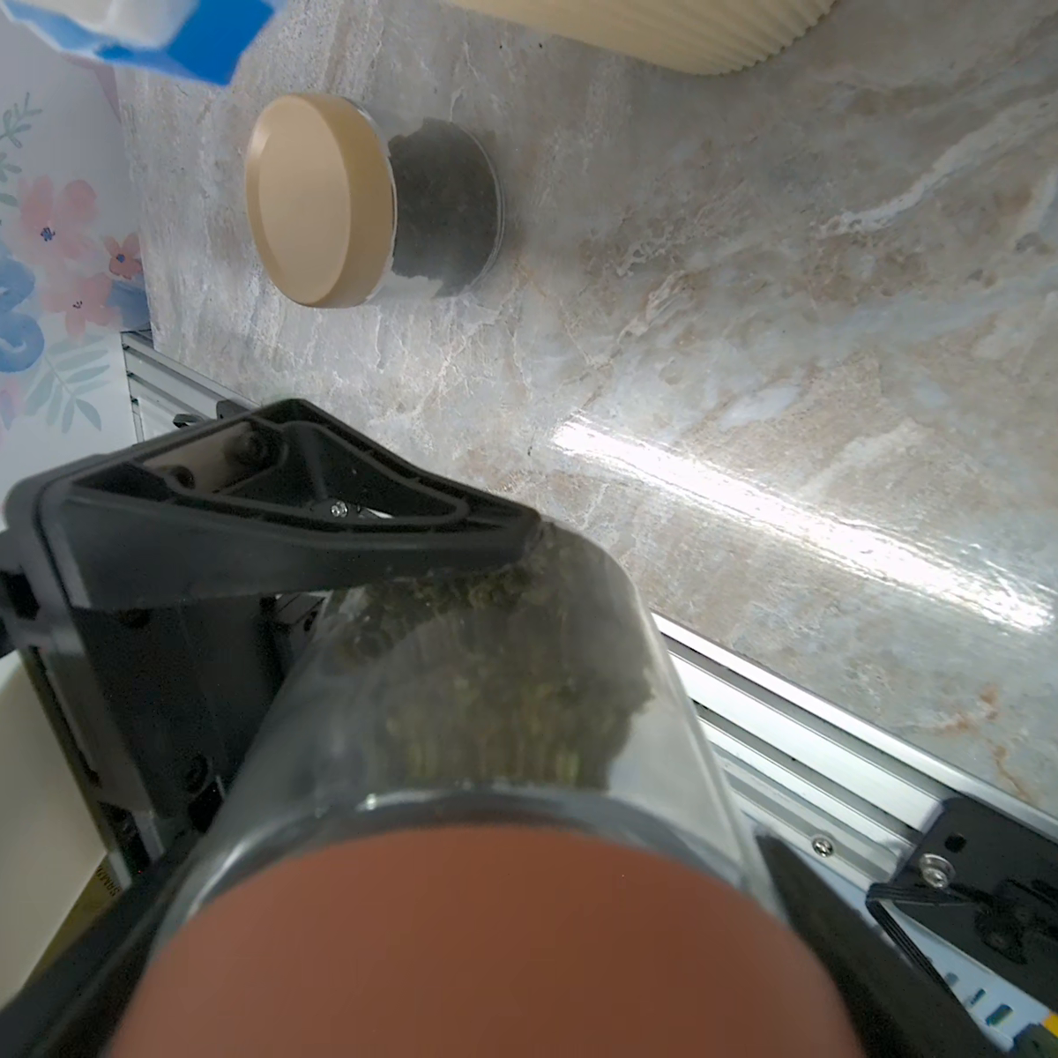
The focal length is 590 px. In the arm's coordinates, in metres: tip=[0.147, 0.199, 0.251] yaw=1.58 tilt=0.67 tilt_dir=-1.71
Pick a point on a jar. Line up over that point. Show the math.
Jar: pixel (371, 189)
Going straight down, the gripper lands at: (819, 487)
Error right in the image ≈ -0.175 m
Error up in the image ≈ 0.117 m
Image right, in the arm's axes = (cos(yaw), sin(yaw)) = (cos(1.58), sin(1.58)) = (-0.009, 1.000)
Image up, in the arm's axes = (-sin(yaw), cos(yaw)) = (-1.000, -0.009)
Move = error right · image right + error up · image up = -0.175 · (-0.009, 1.000) + 0.117 · (-1.000, -0.009) = (-0.115, -0.176) m
Target = tip + move = (0.147, 0.199) + (-0.115, -0.176) = (0.032, 0.023) m
Length of the move = √((-0.115)² + (-0.176)²) = 0.210 m
Already lined up (within 0.02 m)? 0.210 ≥ 0.02, so no
